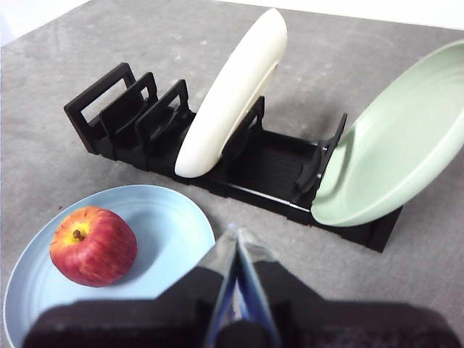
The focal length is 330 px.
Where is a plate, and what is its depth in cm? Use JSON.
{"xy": [172, 231], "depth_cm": 35.7}
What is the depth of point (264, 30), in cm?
26.9
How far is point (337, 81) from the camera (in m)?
0.531
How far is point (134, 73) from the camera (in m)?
0.603
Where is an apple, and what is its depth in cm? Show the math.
Position in the image: (94, 243)
Opposite edges: (64, 218), (122, 276)
Apparent size = √((122 - 64)² + (276 - 218)²) = 82 px
Actual size ≈ 7.5 cm
Depth = focal length · actual size / apparent size = 330 · 7.5 / 82 = 30.2 cm
